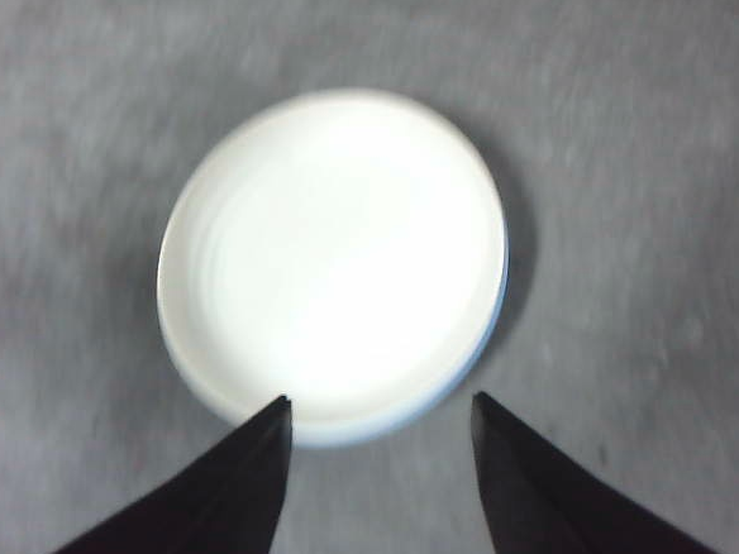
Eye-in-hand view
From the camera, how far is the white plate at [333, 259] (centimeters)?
approximately 34 centimeters
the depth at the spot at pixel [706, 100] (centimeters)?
approximately 30 centimeters
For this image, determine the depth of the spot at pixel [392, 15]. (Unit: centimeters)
approximately 40 centimeters
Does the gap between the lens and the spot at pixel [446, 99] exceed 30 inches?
no
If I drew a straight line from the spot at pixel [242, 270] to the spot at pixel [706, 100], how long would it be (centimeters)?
approximately 28 centimeters
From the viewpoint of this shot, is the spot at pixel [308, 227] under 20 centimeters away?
no
